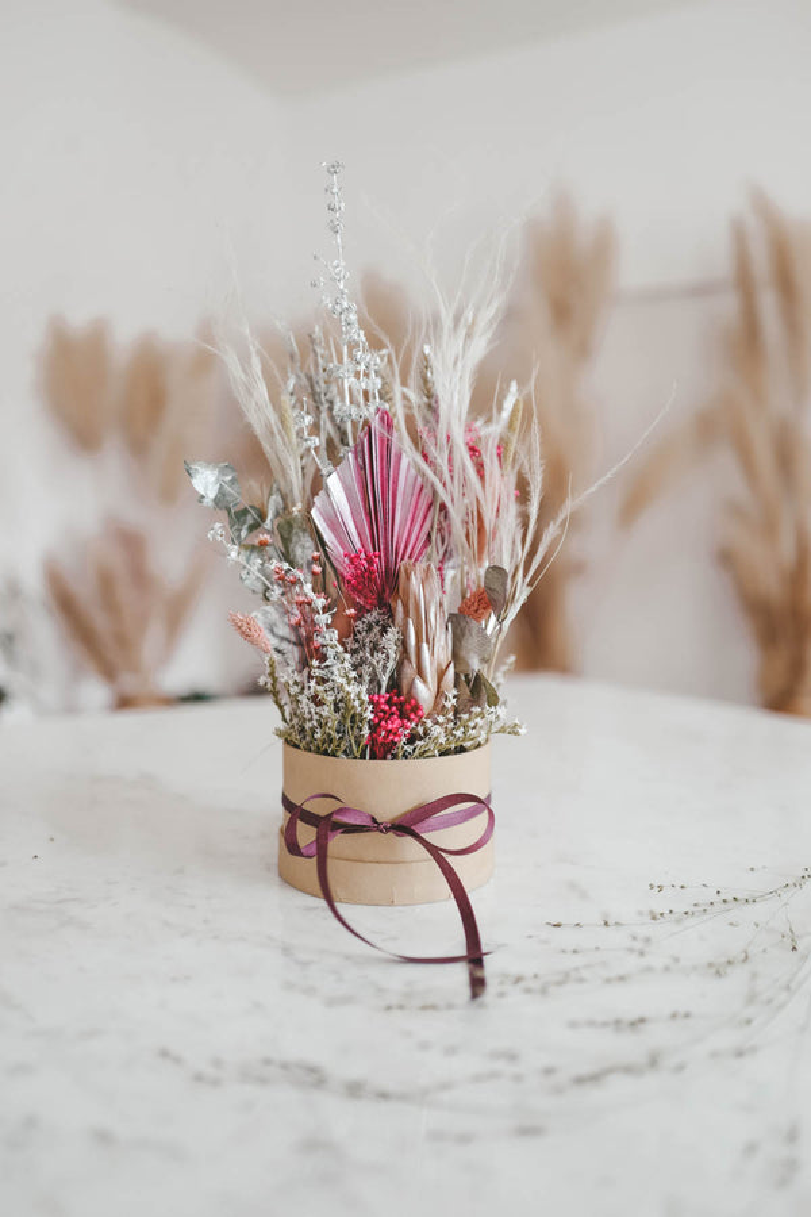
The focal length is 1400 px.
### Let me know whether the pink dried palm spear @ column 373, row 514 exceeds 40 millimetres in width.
yes

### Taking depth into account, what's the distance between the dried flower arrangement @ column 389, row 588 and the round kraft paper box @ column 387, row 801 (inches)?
4.1 inches

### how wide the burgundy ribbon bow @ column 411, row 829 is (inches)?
4.4 inches

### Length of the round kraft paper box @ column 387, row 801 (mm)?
100 millimetres

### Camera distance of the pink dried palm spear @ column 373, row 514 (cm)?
68.4 centimetres

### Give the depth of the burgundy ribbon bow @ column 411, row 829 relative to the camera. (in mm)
675 millimetres

